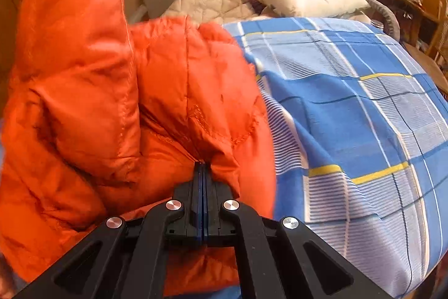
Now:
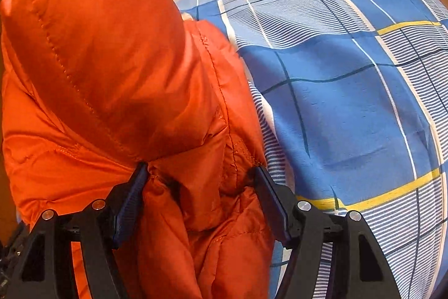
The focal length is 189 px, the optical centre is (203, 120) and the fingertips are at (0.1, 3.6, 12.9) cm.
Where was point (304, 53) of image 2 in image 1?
[307, 84]
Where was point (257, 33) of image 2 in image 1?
[273, 65]
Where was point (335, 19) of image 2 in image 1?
[330, 66]
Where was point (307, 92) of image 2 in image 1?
[307, 107]
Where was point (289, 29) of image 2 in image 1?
[297, 67]
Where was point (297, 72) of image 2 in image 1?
[302, 94]
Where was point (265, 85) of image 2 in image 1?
[280, 97]
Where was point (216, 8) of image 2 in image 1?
[240, 42]
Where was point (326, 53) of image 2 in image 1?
[322, 86]
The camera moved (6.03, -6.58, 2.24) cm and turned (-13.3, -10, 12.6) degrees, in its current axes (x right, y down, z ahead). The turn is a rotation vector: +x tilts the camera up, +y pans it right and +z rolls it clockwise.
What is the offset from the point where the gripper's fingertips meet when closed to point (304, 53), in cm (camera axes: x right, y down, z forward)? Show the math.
Match in image 1: (307, 84)
Lens distortion: large, but it has little effect on this depth
With the camera's turn undone = (307, 84) rotated by (13.3, 10, -12.6) degrees = (350, -5)
Shift in y = -5 - 53 = -58 px
Pixels from centre = -5 - 120 = -125 px
Depth = (focal length · move down - pixels from centre · move ahead) / shift = (189 · (-6.58) - (-125) · 2.24) / (-58) = (-1243.62 - (-280)) / (-58) = -963.62 / (-58) = 16.6 cm
Right of the camera ≈ 10.5 cm
Down from the camera ≈ -6.8 cm
From the fingertips = (right, down, depth) - fingertips = (10.5, -6.8, 16.6) - (0.1, 3.6, 12.9) = (10.4, -10.4, 3.7) cm
Would closing now pinch that exact spot? no
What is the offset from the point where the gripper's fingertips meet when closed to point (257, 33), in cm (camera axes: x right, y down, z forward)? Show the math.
Match in image 1: (273, 65)
Lens distortion: large, but it has little effect on this depth
With the camera's turn undone = (273, 65) rotated by (13.3, 10, -12.6) degrees = (302, -16)
Shift in y = -16 - 33 = -49 px
Pixels from centre = -16 - 120 = -136 px
Depth = (focal length · move down - pixels from centre · move ahead) / shift = (189 · (-6.58) - (-136) · 2.24) / (-49) = (-1243.62 - (-304.64)) / (-49) = -938.98 / (-49) = 19.2 cm
Right of the camera ≈ 6.1 cm
Down from the camera ≈ -9.8 cm
From the fingertips = (right, down, depth) - fingertips = (6.1, -9.8, 19.2) - (0.1, 3.6, 12.9) = (6.0, -13.4, 6.3) cm
Would closing now pinch that exact spot? no
